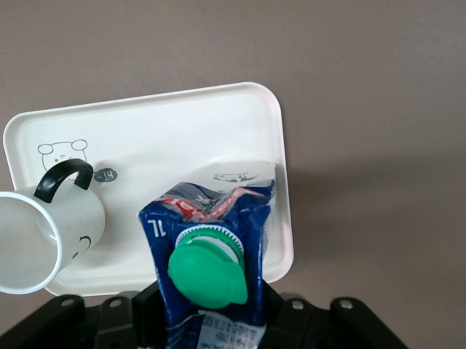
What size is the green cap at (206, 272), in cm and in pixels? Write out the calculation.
Actual span ≈ 3.1 cm
Edges: (201, 227), (210, 308)
Span in pixels = √((210 − 201)² + (308 − 227)²) = 81 px
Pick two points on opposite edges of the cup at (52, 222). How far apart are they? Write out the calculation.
Actual span ≈ 9.7 cm
Edges: (52, 167), (52, 278)
Span in pixels = 278 − 167 = 111 px
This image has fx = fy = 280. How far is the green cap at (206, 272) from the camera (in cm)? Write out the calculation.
Depth = focal length × actual span / span in pixels = 280 × 3.1 / 81 = 10.7 cm
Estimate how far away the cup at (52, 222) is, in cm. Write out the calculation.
Depth = focal length × actual span / span in pixels = 280 × 9.7 / 111 = 24.5 cm
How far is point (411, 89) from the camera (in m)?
0.286
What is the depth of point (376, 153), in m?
0.299
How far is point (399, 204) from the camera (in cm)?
30.6
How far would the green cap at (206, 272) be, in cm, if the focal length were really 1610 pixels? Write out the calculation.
Depth = focal length × actual span / span in pixels = 1610 × 3.1 / 81 = 61.6 cm
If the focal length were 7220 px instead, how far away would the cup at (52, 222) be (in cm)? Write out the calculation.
Depth = focal length × actual span / span in pixels = 7220 × 9.7 / 111 = 630.9 cm
